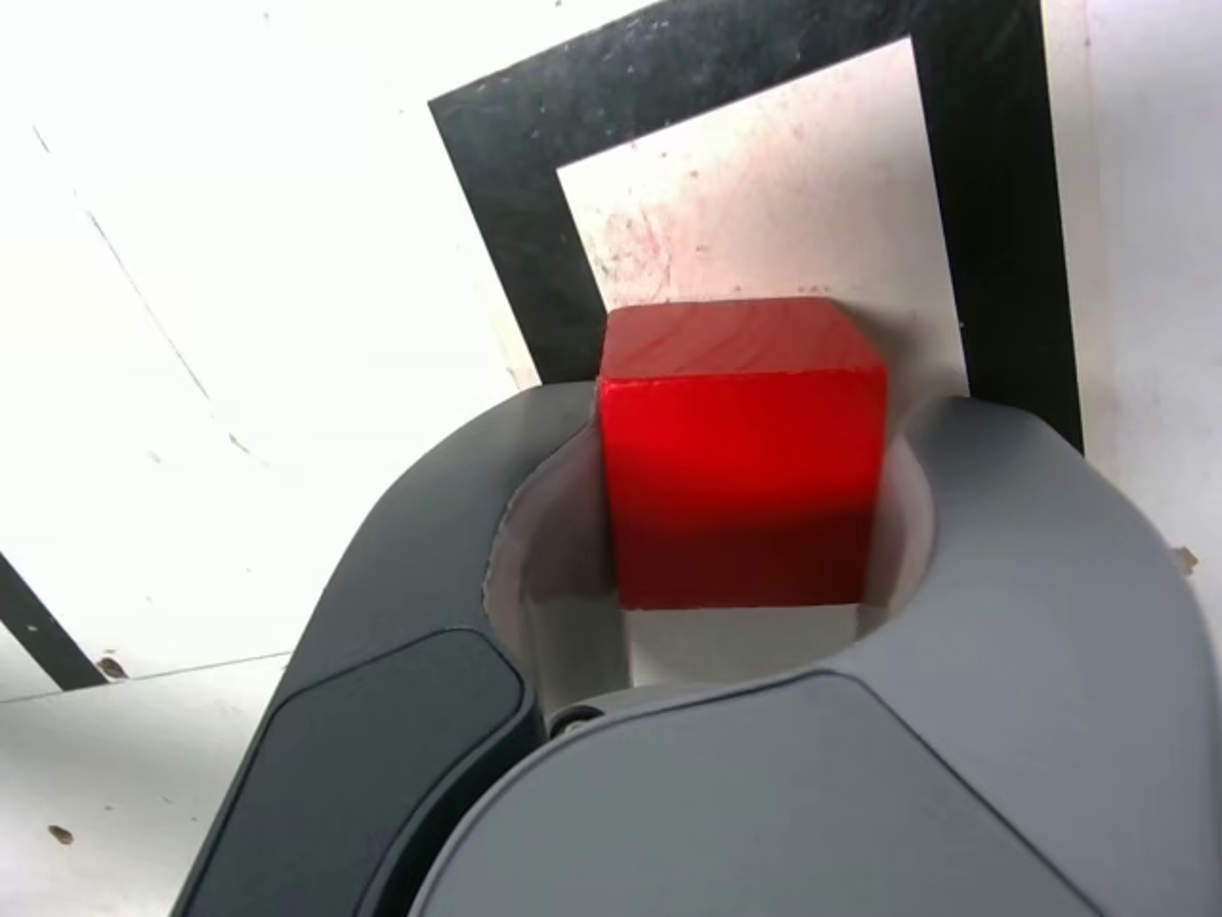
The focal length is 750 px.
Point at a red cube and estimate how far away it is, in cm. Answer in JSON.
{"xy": [739, 409], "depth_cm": 10.2}
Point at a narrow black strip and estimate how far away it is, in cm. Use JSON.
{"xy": [27, 619], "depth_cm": 21.7}
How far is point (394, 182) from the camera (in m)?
0.139
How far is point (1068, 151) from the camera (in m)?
0.119
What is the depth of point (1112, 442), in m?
0.139
